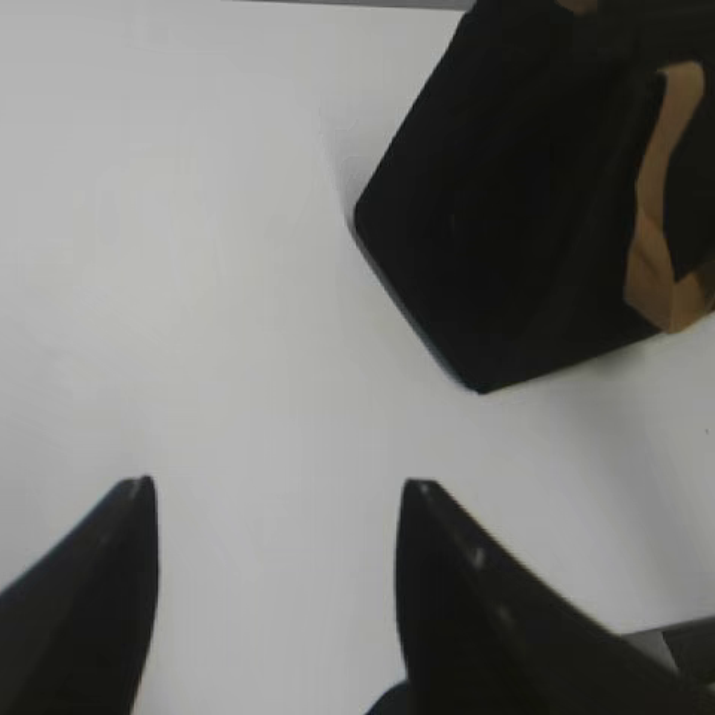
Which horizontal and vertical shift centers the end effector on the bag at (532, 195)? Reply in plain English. Needs 121 mm to the right and 14 mm up to point at the bag at (532, 195).
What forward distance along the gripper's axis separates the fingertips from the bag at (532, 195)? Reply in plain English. The bag at (532, 195) is 246 mm ahead.
